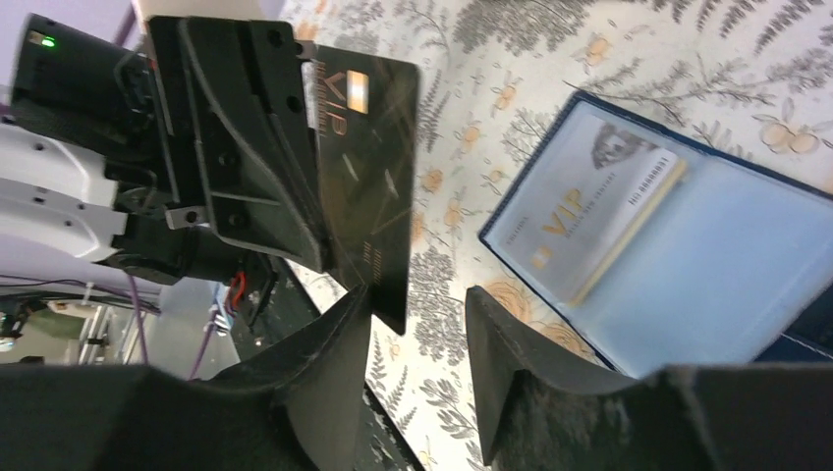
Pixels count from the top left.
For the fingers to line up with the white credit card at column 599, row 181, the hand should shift 8.9 centimeters right.
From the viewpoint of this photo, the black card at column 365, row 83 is 12.0 centimeters away.
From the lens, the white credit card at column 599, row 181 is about 20.9 centimeters away.
